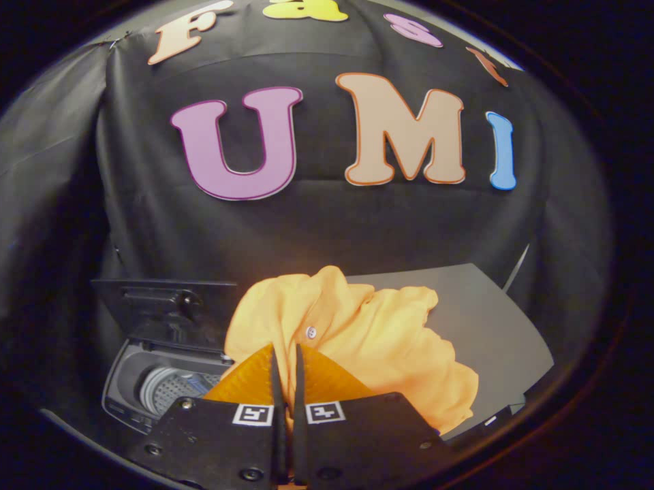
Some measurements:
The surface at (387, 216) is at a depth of 54 cm.
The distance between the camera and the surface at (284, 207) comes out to 51 cm.
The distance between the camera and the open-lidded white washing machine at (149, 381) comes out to 31 cm.
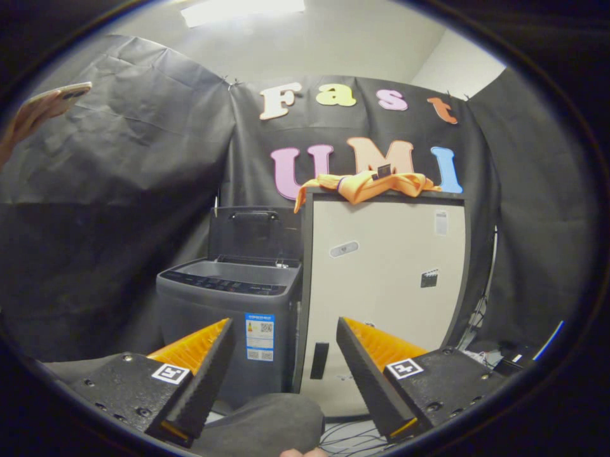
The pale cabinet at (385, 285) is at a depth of 39 cm.
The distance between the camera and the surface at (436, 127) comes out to 94 cm.
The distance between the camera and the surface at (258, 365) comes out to 39 cm.
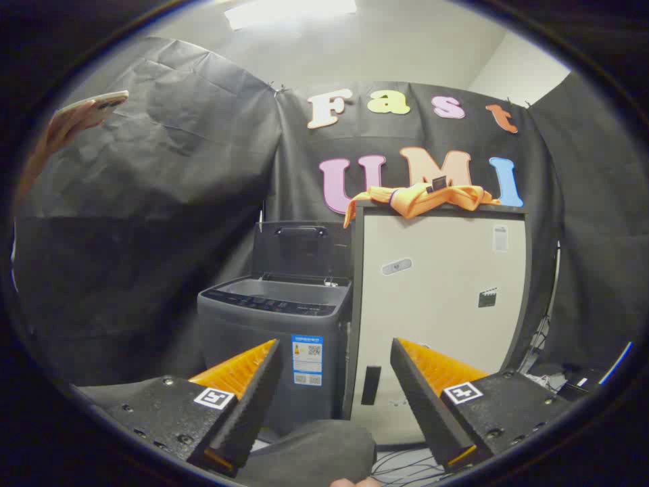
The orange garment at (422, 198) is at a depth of 35 cm.
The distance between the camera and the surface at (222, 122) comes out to 71 cm.
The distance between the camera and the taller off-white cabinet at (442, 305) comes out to 36 cm.
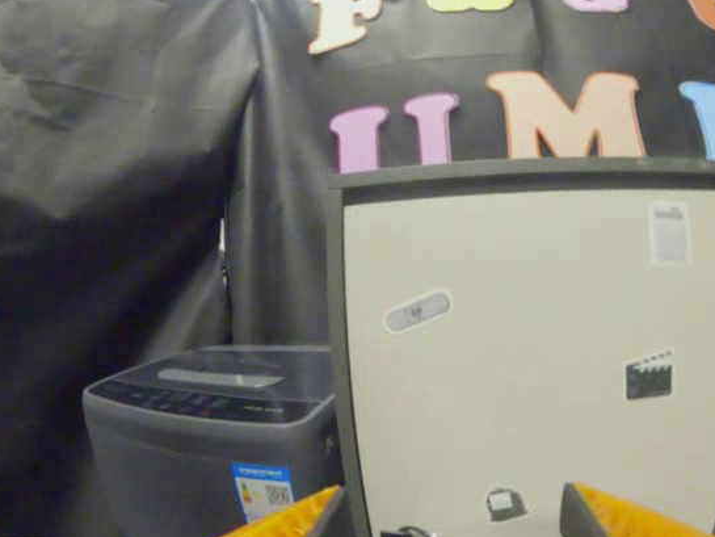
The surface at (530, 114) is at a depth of 63 cm.
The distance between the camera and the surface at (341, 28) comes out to 78 cm.
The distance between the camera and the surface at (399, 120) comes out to 71 cm.
